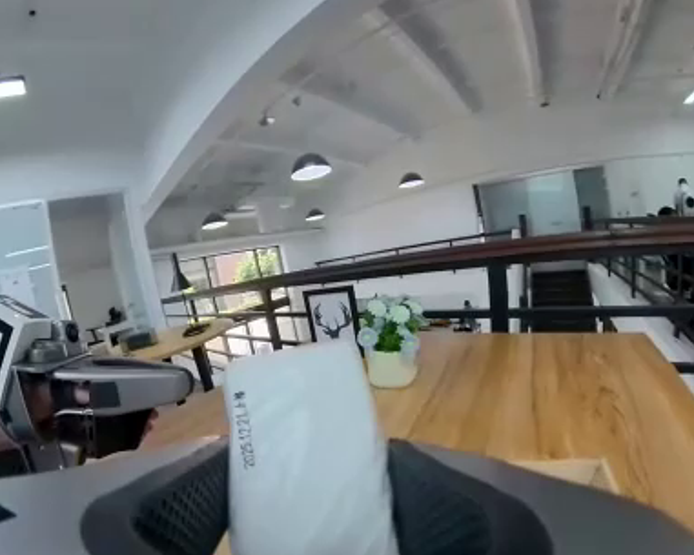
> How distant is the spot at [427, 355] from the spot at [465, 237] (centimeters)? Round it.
560 cm
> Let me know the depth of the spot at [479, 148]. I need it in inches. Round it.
206 in
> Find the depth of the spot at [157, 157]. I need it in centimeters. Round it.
228 cm
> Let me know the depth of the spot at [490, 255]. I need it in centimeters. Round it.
84 cm
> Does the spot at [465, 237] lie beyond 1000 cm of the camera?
No
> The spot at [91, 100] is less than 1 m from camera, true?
No
